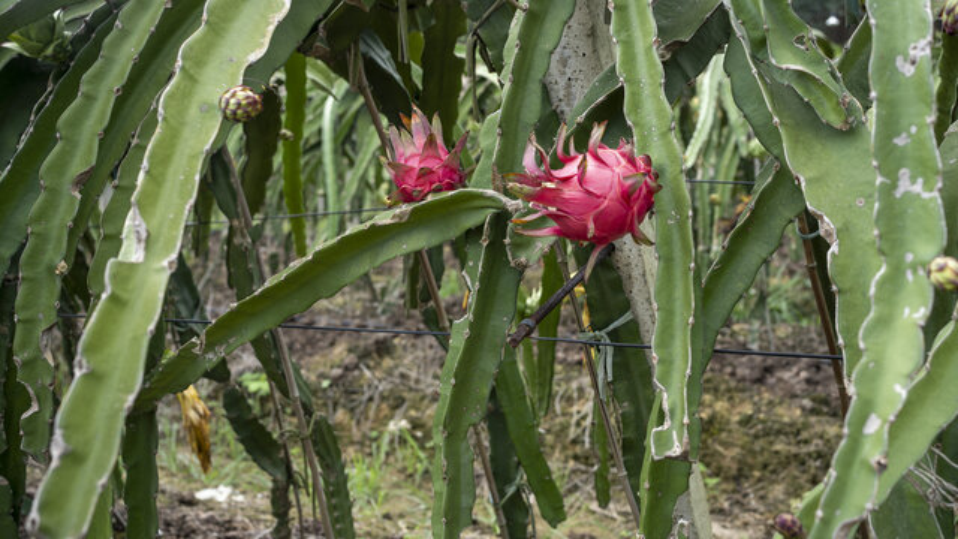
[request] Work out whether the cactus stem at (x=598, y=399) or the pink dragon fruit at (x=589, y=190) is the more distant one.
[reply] cactus stem
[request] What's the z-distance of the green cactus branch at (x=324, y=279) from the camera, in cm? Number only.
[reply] 107.2
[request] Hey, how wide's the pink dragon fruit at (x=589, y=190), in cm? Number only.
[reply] 9.8
